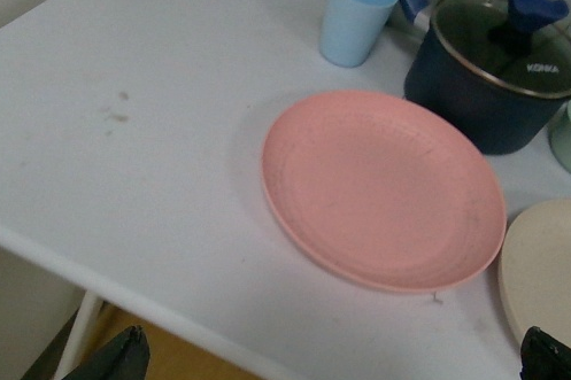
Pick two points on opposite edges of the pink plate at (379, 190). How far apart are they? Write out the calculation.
Real span ≈ 22.1 cm
Edges: (265, 144), (502, 239)
Span in the image = √((502 − 265)² + (239 − 144)²) = 255 px
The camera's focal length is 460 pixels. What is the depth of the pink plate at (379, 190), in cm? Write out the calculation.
Depth = focal length × real span ÷ span in the image = 460 × 22.1 ÷ 255 = 39.9 cm
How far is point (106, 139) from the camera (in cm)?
40.8
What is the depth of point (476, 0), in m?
0.495
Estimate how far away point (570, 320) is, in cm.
38.6
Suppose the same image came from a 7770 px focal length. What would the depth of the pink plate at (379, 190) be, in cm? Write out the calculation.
Depth = focal length × real span ÷ span in the image = 7770 × 22.1 ÷ 255 = 673.4 cm
